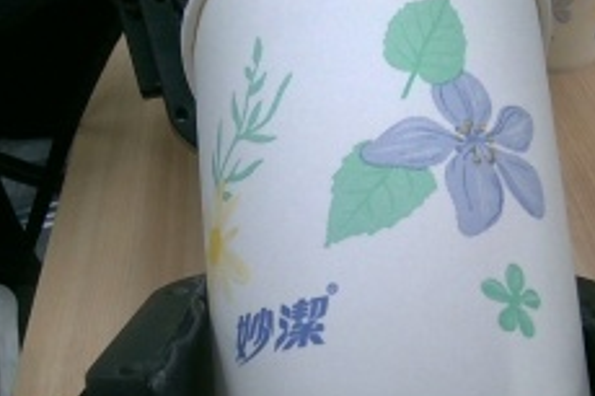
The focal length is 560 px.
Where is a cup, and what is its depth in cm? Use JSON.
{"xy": [397, 208], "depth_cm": 7.3}
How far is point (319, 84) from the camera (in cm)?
7.8
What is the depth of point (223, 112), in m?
0.087
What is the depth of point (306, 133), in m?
0.078
